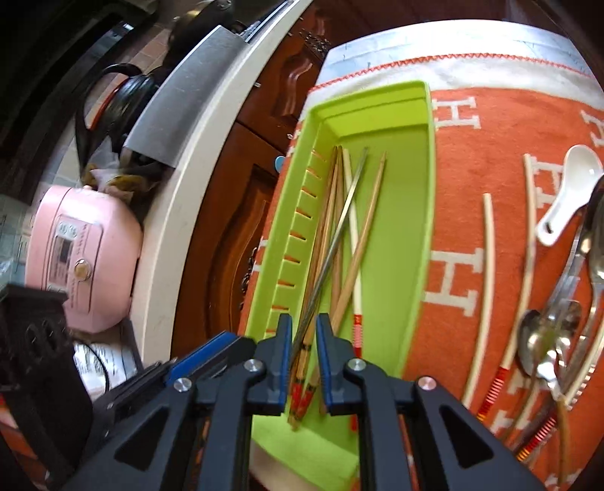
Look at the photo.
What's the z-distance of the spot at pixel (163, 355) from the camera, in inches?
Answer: 9.0
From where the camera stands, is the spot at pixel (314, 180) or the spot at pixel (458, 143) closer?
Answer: spot at pixel (458, 143)
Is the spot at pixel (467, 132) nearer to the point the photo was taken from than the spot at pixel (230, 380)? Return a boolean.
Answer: False
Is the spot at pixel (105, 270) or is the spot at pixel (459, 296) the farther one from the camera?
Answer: spot at pixel (105, 270)
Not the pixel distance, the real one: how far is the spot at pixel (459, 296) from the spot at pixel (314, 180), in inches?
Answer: 6.0
